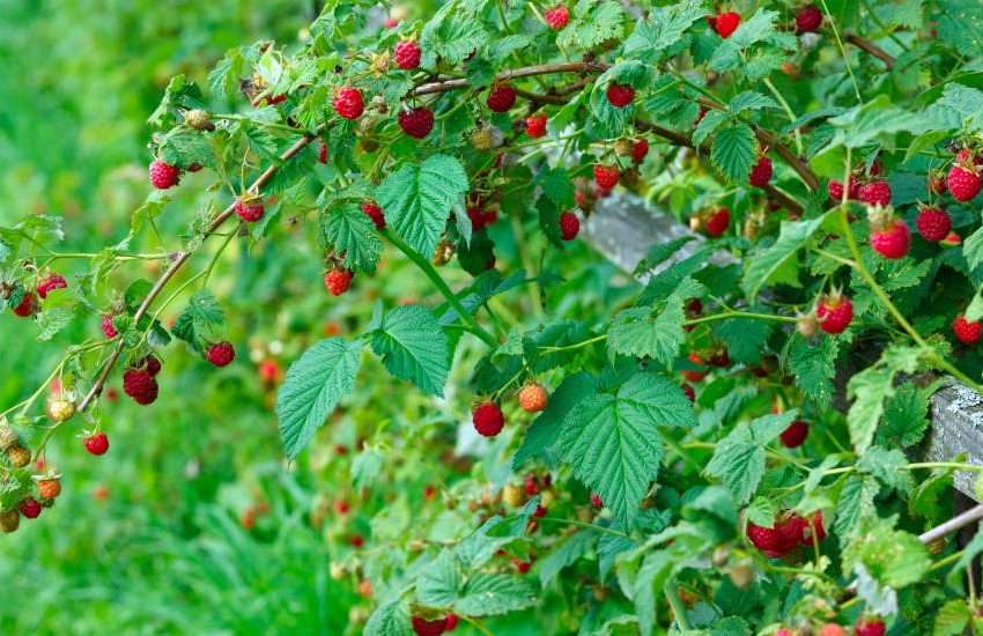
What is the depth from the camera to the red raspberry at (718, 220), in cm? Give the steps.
Edges: (717, 207), (717, 237)
True size across the line of sight ≈ 2.2 cm
Size in pixels = 237 - 207 = 30 px
Focal length ≈ 2530 px
Distance from the camera = focal length · true size / size in pixels = 2530 · 2.2 / 30 = 185.5 cm
